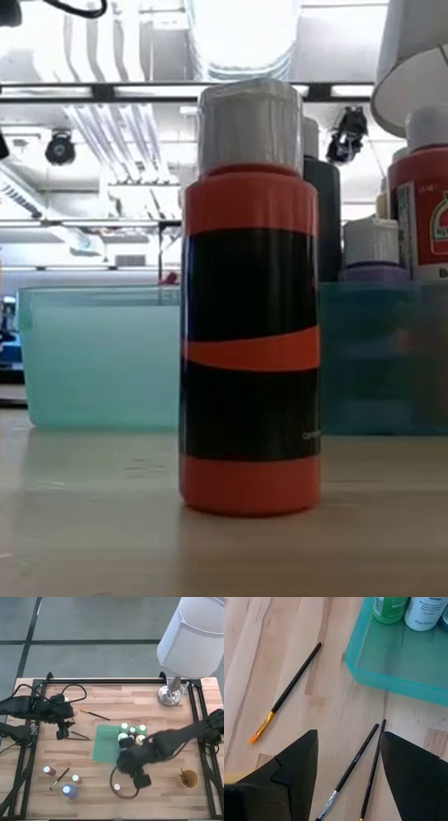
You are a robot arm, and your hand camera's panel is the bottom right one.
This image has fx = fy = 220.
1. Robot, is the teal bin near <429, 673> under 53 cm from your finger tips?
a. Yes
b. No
a.
